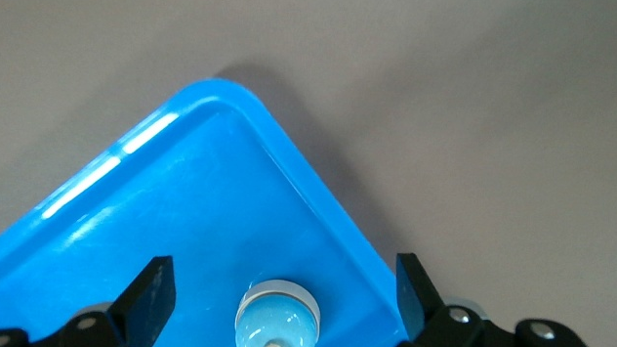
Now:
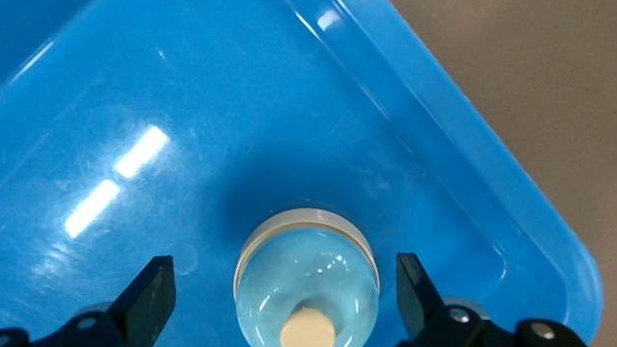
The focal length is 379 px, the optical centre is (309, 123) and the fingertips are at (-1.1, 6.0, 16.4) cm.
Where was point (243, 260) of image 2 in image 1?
[241, 309]
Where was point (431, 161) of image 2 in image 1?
[357, 263]
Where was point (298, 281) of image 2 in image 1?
[270, 327]
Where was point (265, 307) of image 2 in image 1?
[250, 340]
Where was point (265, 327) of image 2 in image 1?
out of view
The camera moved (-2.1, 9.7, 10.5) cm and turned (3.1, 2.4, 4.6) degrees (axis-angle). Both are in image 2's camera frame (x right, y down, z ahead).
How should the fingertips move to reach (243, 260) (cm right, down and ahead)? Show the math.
In image 1: (241, 309)
Lens distortion: small
With the camera's turn undone = (241, 309) rotated by (-3.1, -2.4, -4.6) degrees = (239, 342)
Disparity in y = 342 - 260 = 82 px
Pixels from centre = 342 - 123 = 219 px
Depth = (focal length * move down - pixels from centre * move ahead) / disparity = (379 * 9.7 - 219 * 10.5) / 82 = (3676.3 - 2299.5) / 82 = 1376.8 / 82 = 16.8 cm
Right of the camera = (x - centre x) * depth / focal length = (243 - 309) * 16.8 / 379 = -2.9 cm
Down from the camera = (y - centre y) * depth / focal length = (260 - 123) * 16.8 / 379 = 6.1 cm
Offset = (right, down, depth) - fingertips = (-2.9, 6.1, 16.8) - (-1.1, 6.0, 16.4) = (-1.8, 0.1, 0.4) cm
Would closing now pinch that exact spot? yes
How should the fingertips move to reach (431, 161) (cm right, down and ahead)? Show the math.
In image 1: (357, 263)
Lens distortion: small
With the camera's turn undone = (357, 263) rotated by (-3.1, -2.4, -4.6) degrees = (354, 282)
Disparity in y = 282 - 161 = 121 px
Pixels from centre = 282 - 123 = 159 px
Depth = (focal length * move down - pixels from centre * move ahead) / disparity = (379 * 9.7 - 159 * 10.5) / 121 = (3676.3 - 1669.5) / 121 = 2006.8 / 121 = 16.6 cm
Right of the camera = (x - centre x) * depth / focal length = (431 - 309) * 16.6 / 379 = 5.3 cm
Down from the camera = (y - centre y) * depth / focal length = (161 - 123) * 16.6 / 379 = 1.7 cm
Offset = (right, down, depth) - fingertips = (5.3, 1.7, 16.6) - (-1.1, 6.0, 16.4) = (6.4, -4.3, 0.2) cm
Would closing now pinch that exact spot? no
